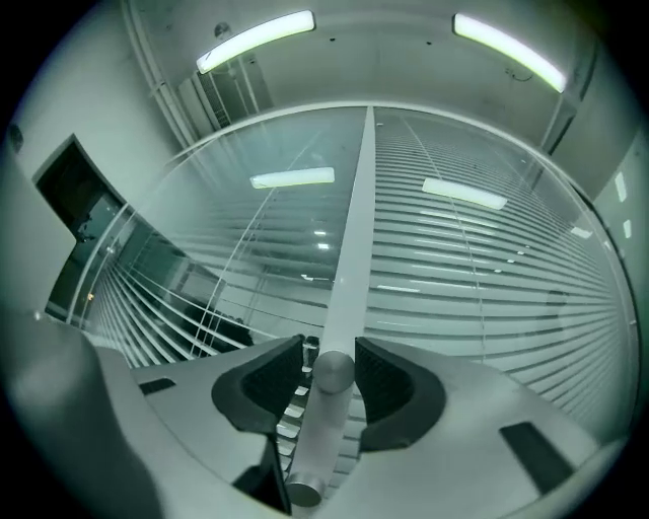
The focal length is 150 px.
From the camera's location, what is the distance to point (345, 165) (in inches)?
11.46

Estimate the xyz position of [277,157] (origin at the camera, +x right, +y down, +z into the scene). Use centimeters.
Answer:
(-13.6, -28.5, 36.6)

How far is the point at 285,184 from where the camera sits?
0.932 feet

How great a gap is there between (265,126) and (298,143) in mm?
488

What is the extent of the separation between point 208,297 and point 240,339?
0.08 metres

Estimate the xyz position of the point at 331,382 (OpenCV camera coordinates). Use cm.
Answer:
(0.4, 9.7, 10.2)

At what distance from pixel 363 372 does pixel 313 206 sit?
22.5 centimetres

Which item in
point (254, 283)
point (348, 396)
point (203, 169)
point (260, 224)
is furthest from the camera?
point (203, 169)

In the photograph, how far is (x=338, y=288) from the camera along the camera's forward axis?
134 millimetres

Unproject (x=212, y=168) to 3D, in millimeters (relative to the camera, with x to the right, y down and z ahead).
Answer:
(-410, -330, 426)

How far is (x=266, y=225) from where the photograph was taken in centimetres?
23.1

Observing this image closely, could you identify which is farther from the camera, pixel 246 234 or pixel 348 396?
pixel 246 234

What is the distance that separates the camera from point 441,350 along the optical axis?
4.34 inches

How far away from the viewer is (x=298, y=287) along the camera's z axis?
0.564ft

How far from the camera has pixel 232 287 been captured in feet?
0.60

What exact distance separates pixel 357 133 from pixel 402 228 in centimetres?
41.4

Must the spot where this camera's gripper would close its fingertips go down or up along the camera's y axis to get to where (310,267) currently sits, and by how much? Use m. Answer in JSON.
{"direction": "up", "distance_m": 0.045}

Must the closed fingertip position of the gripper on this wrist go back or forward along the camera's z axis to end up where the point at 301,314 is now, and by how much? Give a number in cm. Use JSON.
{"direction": "forward", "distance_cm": 4.9}

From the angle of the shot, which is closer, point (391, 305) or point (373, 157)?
point (391, 305)

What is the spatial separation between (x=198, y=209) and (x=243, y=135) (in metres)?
0.62

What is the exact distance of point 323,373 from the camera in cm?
10.5

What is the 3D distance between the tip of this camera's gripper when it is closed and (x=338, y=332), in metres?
0.02

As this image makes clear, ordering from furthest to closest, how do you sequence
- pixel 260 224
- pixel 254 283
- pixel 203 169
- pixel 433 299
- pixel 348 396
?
pixel 203 169, pixel 260 224, pixel 254 283, pixel 433 299, pixel 348 396

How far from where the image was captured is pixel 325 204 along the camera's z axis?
23.6cm

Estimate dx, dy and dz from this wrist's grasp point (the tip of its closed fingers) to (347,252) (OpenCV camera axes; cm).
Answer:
(2.8, -6.0, 4.3)

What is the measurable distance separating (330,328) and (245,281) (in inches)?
5.09

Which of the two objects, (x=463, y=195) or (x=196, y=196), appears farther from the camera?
(x=196, y=196)
